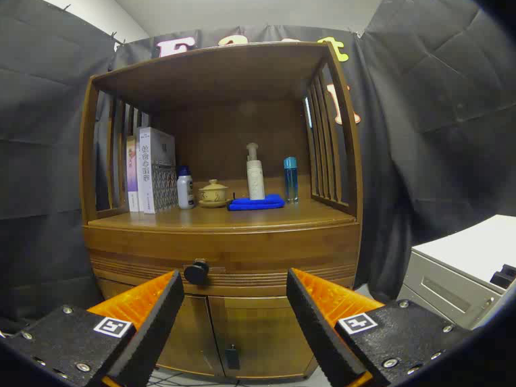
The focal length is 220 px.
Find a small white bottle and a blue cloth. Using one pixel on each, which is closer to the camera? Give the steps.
Small white bottle: at (253, 165), depth ≈ 61.7 cm
Blue cloth: at (271, 202), depth ≈ 52.9 cm
Depths: 52.9 < 61.7
Answer: blue cloth
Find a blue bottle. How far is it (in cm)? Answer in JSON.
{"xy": [289, 159], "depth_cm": 58.8}
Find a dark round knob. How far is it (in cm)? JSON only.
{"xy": [196, 271], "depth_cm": 31.1}
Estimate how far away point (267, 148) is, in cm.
69.1
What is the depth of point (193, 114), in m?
0.72
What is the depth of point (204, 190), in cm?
59.0
